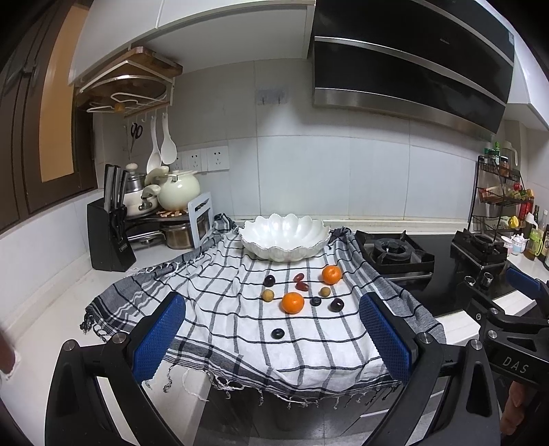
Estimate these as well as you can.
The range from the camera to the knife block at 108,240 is 492 mm.
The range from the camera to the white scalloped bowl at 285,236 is 734 mm.
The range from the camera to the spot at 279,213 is 802 mm.
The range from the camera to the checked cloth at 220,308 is 417 mm.
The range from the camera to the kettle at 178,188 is 631 mm.
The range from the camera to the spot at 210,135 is 703 mm.
